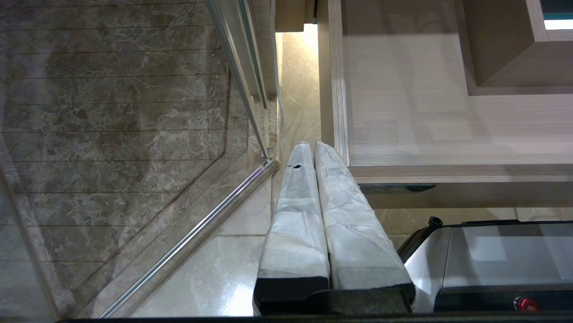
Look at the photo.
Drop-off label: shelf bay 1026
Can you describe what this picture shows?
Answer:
Two white-covered gripper fingers reach over a shiny tiled floor, with brown stone-patterned tiles and metal rails on the left and pale wood-grain furniture on the right.
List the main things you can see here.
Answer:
White-wrapped gripper fingers, tiled floor, metal rails, pale wooden furniture, grey and black object
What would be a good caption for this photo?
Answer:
A gripper with white-wrapped fingers points down at a tiled floor beside a wooden furniture unit.
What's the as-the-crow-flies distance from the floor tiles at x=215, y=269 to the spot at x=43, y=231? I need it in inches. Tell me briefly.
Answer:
Approximately 11.7 inches.
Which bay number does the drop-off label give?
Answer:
The drop-off label gives bay 1026.
